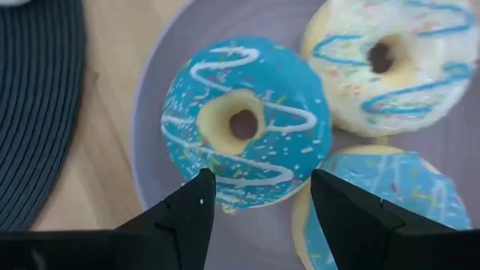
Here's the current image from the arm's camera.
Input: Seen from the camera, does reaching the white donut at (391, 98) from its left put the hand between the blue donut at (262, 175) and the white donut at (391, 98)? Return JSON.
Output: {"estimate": "yes"}
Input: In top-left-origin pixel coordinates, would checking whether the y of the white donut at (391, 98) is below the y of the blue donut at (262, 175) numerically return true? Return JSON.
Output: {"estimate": "yes"}
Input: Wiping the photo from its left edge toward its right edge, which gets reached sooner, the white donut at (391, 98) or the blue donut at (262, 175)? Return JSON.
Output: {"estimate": "the blue donut"}
